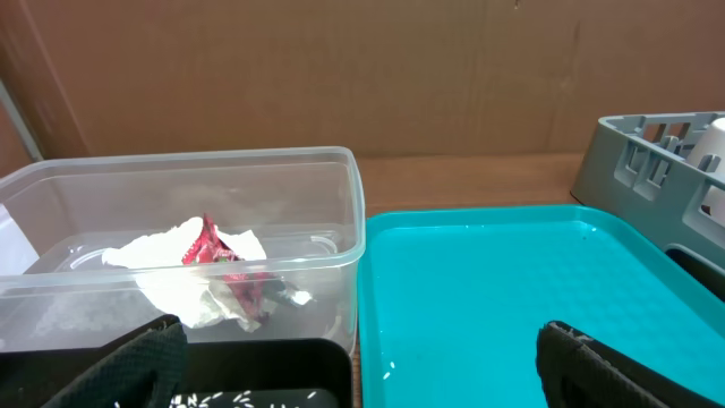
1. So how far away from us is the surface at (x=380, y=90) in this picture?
56.2 cm
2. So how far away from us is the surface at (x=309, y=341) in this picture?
24.1 cm
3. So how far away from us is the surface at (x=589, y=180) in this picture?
46.7 cm
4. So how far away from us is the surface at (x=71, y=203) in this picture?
37.6 cm
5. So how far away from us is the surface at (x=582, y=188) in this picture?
47.9 cm
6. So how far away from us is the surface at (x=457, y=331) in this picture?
29.5 cm
